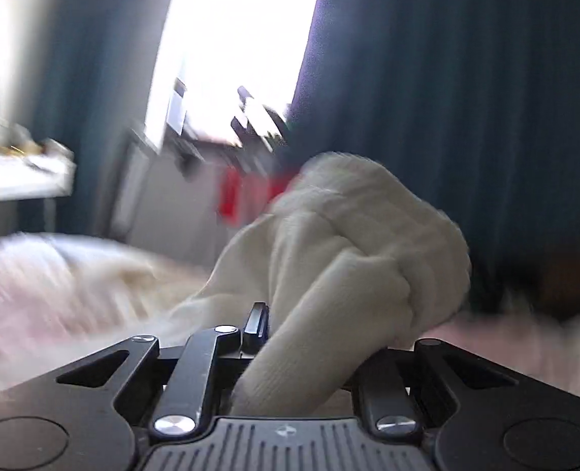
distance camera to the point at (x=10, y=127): 1.55 m
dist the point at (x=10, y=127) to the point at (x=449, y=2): 2.28 m
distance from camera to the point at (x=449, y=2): 1.39 m
